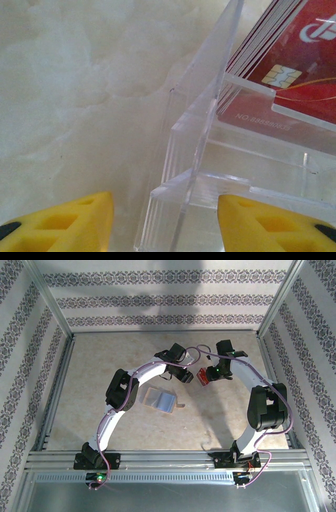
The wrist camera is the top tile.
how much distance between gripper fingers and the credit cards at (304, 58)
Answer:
~7.9 cm
